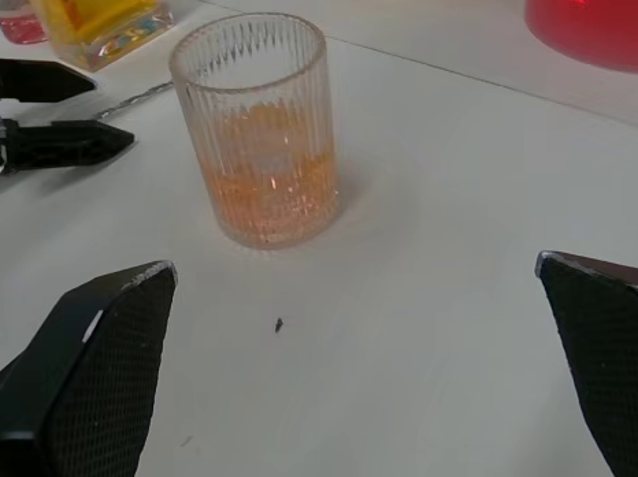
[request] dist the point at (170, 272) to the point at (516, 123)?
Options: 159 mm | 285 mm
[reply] 285 mm
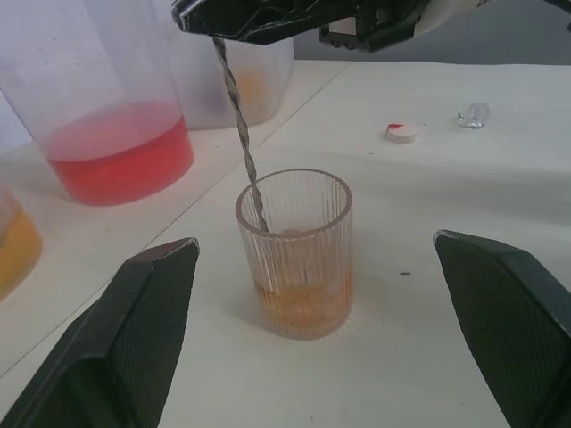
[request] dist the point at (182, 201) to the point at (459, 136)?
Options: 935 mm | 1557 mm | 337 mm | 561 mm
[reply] 337 mm
